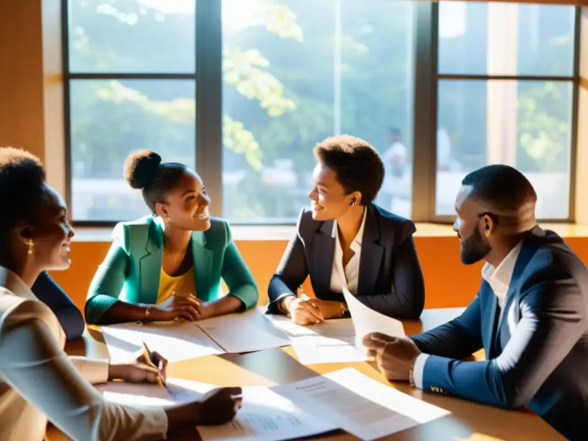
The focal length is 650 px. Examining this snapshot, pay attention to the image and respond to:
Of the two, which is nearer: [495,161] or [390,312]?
[390,312]

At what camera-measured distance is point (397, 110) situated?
4.19 metres

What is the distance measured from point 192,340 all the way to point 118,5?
2666 mm

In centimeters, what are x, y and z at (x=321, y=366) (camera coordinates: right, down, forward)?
(7, 38, 172)

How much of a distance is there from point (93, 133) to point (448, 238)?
2.23 m

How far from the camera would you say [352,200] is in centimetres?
258

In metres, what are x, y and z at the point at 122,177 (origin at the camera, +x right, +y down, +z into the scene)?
(-1.05, -0.27, 4.01)

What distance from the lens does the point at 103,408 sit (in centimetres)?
120

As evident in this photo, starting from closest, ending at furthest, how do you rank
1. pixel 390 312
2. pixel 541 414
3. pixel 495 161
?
pixel 541 414 < pixel 390 312 < pixel 495 161

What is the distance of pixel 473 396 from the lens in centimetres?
148

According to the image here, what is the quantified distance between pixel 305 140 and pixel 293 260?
1.65 meters

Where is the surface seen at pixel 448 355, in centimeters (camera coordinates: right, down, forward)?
(43, 38, 183)

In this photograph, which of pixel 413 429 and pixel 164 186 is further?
pixel 164 186

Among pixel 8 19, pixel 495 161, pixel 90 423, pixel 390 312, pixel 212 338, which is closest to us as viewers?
pixel 90 423

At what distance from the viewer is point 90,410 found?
117 cm

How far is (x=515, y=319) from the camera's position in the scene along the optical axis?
1562 millimetres

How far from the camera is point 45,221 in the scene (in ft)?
4.50

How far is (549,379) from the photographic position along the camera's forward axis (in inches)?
61.7

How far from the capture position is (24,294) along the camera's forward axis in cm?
130

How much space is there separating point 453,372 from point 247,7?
9.95 feet

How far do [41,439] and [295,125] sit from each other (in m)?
3.02

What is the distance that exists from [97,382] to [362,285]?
3.93 feet

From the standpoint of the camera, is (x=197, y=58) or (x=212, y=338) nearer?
(x=212, y=338)
